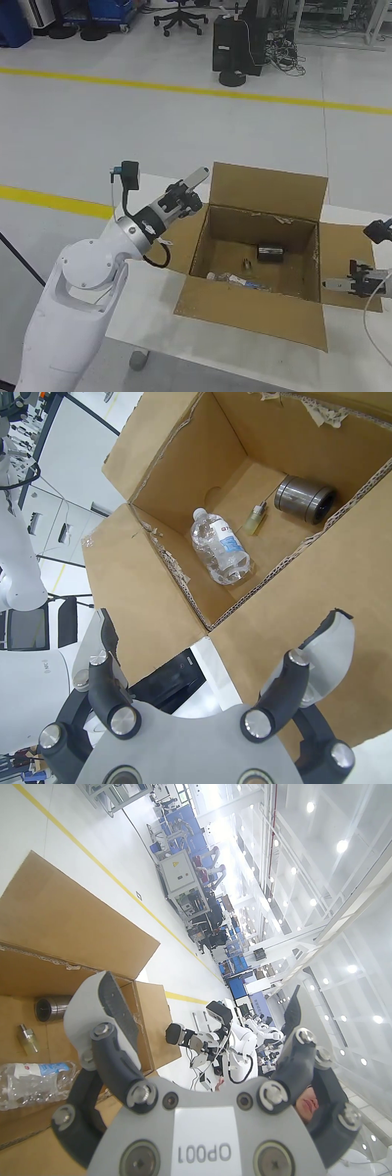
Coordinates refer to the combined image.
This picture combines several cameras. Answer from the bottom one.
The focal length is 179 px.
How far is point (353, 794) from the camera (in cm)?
344.6
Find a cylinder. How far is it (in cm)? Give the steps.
Pixel: (51, 1008)
Edges: (53, 996), (54, 1021)
Span in the image = √((54 - 53)² + (1021 - 996)²) = 25 px
Actual span ≈ 5.3 cm
Depth = focal length × actual span / span in the image = 179 × 5.3 / 25 = 37.9 cm
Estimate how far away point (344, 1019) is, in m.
7.370
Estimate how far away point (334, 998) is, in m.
7.558
